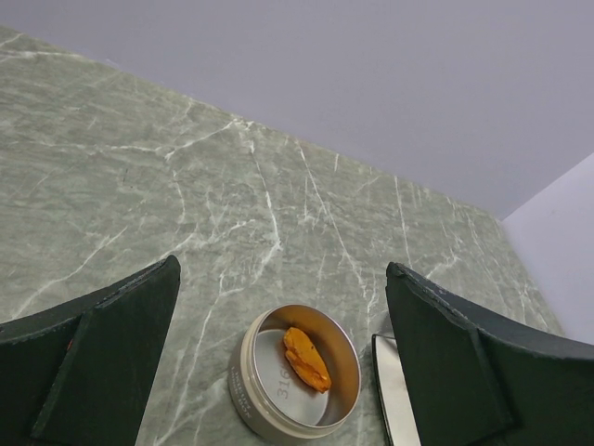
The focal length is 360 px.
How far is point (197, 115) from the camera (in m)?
0.552
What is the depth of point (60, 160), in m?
0.384
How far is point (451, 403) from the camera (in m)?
0.087
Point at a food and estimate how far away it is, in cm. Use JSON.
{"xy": [306, 361], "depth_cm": 35.0}
